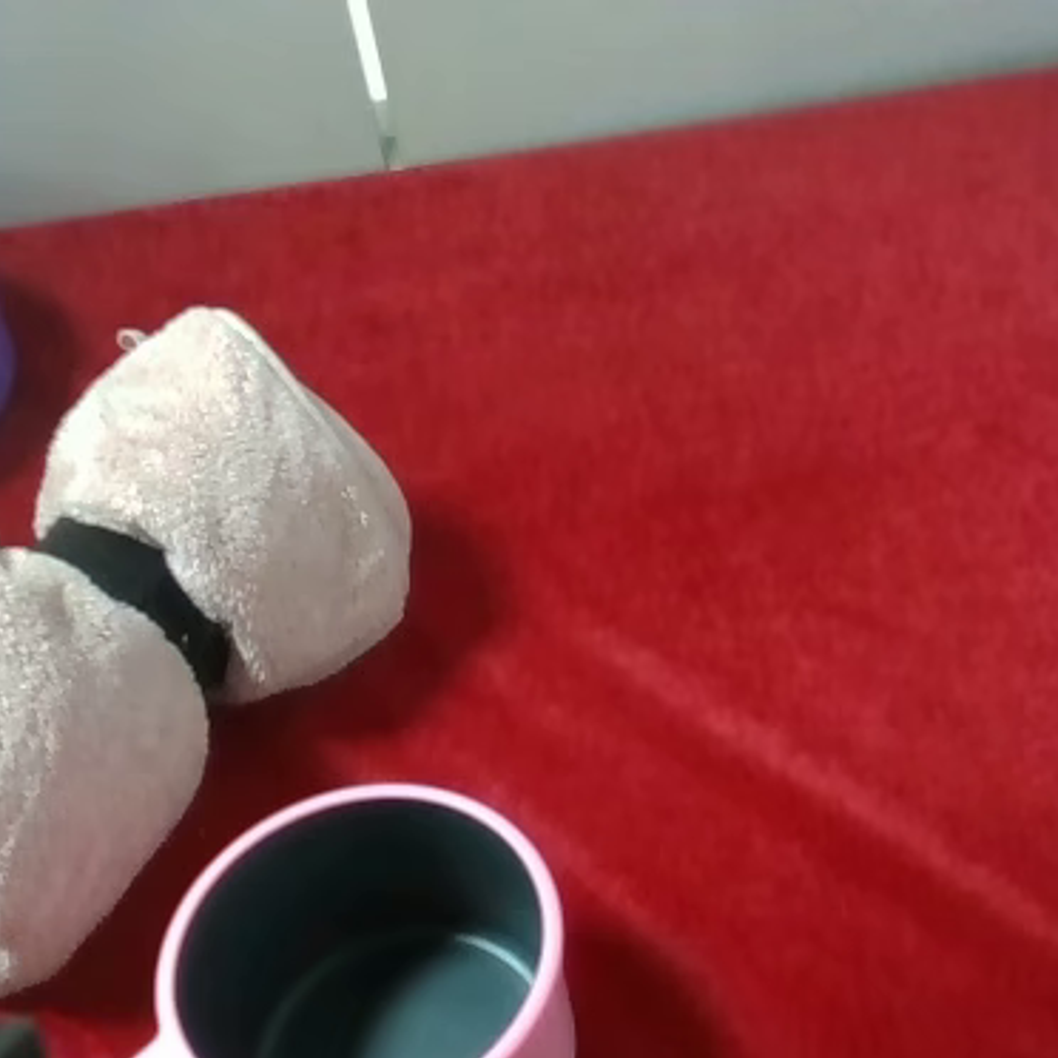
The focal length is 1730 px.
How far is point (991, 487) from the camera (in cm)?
52.0
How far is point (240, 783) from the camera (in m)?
0.464
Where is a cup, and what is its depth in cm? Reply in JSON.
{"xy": [359, 982], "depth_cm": 42.0}
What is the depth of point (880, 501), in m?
0.518
